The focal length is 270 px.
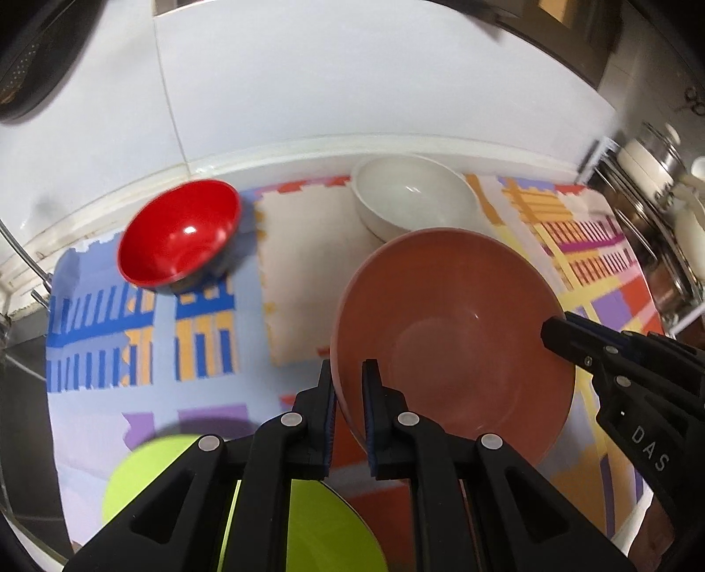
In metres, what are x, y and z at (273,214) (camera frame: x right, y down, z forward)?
(-0.078, -0.087, 0.261)

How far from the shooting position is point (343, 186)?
282 mm

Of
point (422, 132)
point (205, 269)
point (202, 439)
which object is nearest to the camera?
point (202, 439)

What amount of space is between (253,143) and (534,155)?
0.432 meters

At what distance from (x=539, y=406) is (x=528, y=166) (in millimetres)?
411

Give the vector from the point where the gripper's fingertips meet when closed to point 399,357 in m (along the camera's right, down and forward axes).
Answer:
(0.027, -0.003, 0.010)

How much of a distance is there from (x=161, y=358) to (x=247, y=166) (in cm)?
21.0

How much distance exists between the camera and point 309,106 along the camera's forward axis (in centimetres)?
22.2

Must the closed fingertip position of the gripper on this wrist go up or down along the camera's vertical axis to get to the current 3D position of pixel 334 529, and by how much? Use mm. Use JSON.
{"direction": "down", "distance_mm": 103}

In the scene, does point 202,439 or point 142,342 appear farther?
point 142,342

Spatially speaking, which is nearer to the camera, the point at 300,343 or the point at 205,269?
the point at 205,269

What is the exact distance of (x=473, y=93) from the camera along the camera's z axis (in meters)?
0.233

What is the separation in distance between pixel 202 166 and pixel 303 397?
0.277m

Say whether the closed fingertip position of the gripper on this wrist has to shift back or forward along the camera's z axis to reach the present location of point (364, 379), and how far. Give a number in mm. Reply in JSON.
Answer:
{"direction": "back", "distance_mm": 34}

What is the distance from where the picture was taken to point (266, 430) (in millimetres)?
68

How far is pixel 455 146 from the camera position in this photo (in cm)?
29.8

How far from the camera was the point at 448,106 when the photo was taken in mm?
249

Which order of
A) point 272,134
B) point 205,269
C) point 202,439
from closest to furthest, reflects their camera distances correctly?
point 202,439, point 205,269, point 272,134

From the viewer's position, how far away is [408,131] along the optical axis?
27.5 centimetres

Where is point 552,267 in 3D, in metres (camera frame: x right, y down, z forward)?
(0.255, -0.040, 0.269)

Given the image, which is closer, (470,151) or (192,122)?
(192,122)

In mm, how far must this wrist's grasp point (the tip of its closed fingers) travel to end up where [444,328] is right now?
60

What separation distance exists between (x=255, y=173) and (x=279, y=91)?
0.309ft

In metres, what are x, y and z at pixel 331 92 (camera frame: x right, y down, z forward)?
(-0.018, -0.208, 0.213)

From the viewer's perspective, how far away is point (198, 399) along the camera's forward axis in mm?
170

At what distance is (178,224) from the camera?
212 mm

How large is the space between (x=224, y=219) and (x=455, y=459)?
0.773 feet
